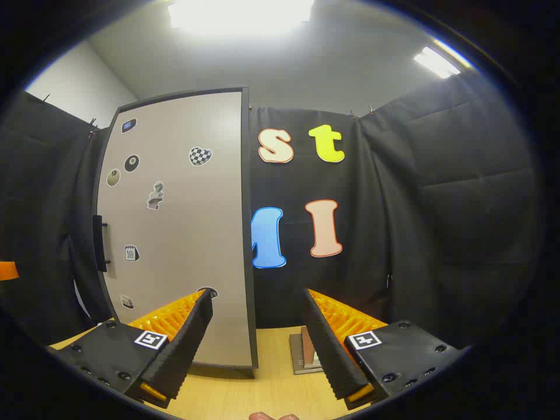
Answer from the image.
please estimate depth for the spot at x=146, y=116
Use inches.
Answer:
About 12.3 inches
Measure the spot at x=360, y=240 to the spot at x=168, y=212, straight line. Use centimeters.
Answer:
About 85.2 centimeters
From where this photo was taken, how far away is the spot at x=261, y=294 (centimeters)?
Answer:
About 89.8 centimeters
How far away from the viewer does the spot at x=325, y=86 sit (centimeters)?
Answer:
About 161.2 centimeters
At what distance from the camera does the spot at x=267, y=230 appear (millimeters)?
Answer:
About 928 millimeters
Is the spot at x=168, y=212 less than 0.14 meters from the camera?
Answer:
No
